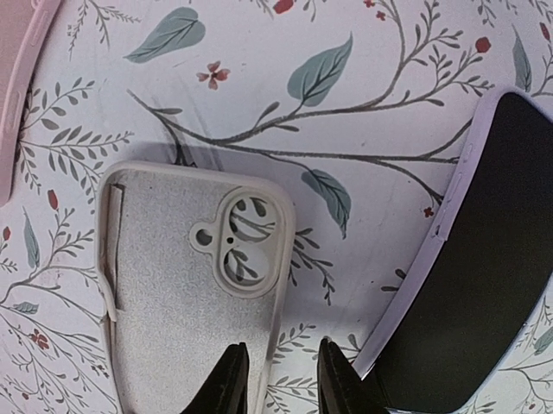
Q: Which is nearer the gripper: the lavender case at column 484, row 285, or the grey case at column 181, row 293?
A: The grey case.
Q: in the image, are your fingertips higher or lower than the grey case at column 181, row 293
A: Lower.
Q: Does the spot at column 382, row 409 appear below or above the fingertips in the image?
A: Below.
